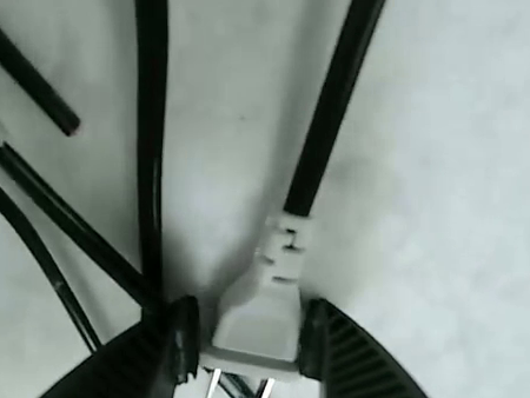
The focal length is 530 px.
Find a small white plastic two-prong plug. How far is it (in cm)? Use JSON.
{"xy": [254, 340], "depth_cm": 12.0}
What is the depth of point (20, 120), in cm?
10.5
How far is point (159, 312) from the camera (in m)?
0.120
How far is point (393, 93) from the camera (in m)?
0.096
